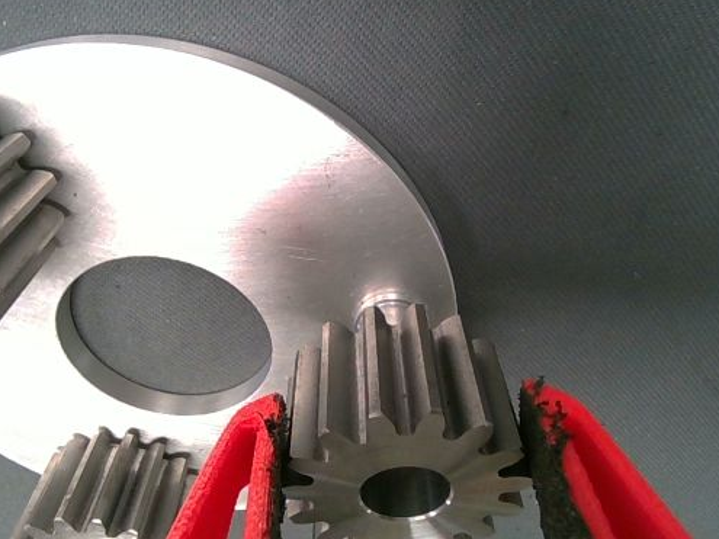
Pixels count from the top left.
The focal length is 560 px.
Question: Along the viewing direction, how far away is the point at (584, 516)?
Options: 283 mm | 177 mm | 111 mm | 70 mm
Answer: 70 mm

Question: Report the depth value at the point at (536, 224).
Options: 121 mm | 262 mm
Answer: 121 mm

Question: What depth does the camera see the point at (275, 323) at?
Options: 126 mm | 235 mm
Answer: 126 mm

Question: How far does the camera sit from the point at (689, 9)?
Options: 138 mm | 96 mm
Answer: 96 mm

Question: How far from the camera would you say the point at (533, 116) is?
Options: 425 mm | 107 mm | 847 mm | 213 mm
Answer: 107 mm

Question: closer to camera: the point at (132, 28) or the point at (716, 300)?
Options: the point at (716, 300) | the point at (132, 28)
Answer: the point at (132, 28)

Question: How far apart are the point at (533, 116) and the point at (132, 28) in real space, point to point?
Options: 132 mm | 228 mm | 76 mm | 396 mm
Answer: 76 mm

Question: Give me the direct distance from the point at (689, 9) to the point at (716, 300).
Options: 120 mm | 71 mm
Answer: 71 mm

